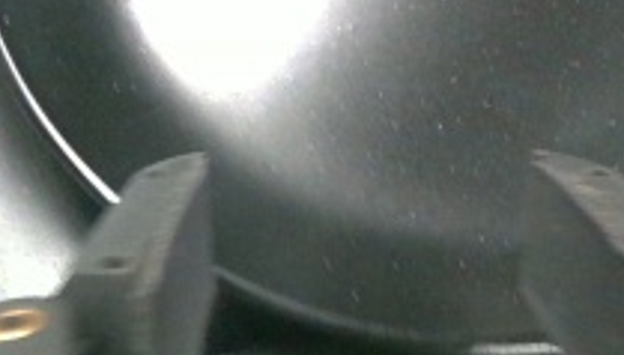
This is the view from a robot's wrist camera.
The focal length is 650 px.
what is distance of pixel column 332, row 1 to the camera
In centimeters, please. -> 16.1
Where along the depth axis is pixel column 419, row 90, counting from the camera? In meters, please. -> 0.152
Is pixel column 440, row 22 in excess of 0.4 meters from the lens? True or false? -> false
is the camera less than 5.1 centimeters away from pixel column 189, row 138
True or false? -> false
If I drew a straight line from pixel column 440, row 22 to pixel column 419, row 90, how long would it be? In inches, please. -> 0.9
